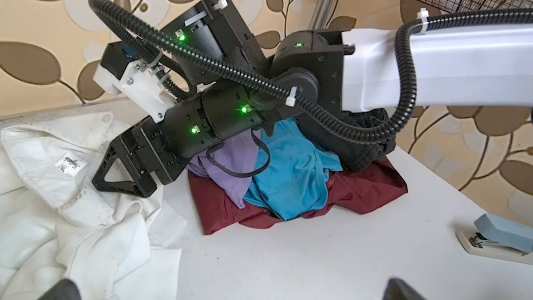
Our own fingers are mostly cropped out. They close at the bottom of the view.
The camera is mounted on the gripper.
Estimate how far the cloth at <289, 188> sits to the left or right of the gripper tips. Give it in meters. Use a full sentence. To be in line with the cloth at <289, 188>, the fingertips should slide 0.095 meters to the right.
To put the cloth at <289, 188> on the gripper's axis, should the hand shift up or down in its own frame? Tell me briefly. Move down.
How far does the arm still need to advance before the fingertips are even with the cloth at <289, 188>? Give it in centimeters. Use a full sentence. Measured along the approach axis, the fingertips are short of the cloth at <289, 188> by 32.7 centimeters.
